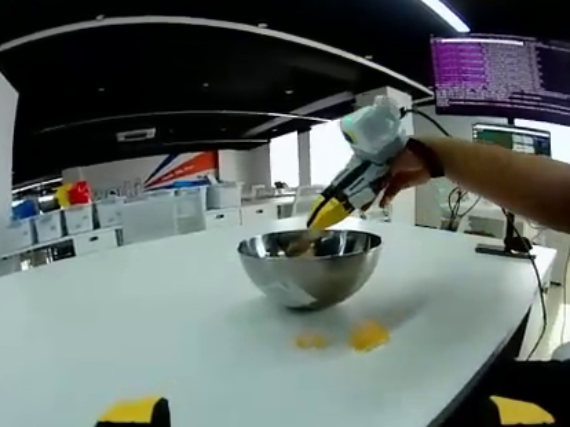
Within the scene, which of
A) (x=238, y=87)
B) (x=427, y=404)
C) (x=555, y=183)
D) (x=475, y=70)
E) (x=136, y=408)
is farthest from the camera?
(x=238, y=87)

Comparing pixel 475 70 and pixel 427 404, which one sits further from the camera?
pixel 475 70

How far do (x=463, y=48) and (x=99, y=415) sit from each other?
1.339 m

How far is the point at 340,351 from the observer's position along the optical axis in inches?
10.55

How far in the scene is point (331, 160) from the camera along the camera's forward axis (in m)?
5.624

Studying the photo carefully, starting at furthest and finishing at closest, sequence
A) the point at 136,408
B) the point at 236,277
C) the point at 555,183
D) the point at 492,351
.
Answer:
the point at 236,277, the point at 555,183, the point at 492,351, the point at 136,408

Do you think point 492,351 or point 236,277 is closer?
point 492,351

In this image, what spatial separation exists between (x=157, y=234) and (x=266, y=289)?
1385mm

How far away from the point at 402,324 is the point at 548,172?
282 millimetres

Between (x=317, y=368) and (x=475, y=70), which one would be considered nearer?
(x=317, y=368)

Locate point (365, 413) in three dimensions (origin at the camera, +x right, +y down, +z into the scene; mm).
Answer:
(57, 149, 174)

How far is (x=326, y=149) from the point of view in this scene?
18.519 feet

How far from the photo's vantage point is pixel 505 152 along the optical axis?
11.96 inches

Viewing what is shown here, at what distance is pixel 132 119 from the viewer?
16.998 feet

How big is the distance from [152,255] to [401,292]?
0.733m

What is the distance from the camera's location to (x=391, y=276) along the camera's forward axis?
0.491 meters

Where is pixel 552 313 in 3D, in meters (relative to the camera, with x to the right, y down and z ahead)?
(2.103, 0.695, 1.463)

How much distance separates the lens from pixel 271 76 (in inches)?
168.43

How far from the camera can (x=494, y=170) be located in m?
0.307

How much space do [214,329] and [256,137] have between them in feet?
20.338

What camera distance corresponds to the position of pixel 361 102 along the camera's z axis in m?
4.814

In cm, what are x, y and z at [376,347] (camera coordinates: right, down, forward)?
(9.3, 13.8, 26.7)

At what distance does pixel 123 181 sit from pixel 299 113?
180.08 inches
